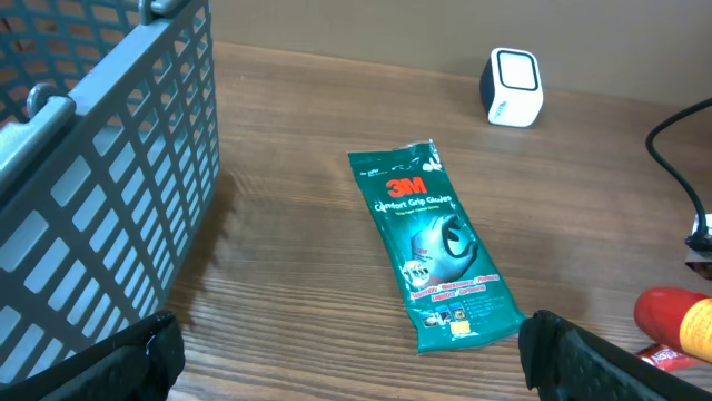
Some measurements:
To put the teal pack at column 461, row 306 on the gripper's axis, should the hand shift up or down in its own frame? down
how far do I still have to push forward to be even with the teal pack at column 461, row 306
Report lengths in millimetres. approx. 232 millimetres
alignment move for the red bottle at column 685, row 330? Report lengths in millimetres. right: 284 millimetres and down: 163 millimetres
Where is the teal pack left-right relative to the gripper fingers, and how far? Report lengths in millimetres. right: 113 millimetres
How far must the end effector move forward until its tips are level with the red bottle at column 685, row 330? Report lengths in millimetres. approx. 158 millimetres
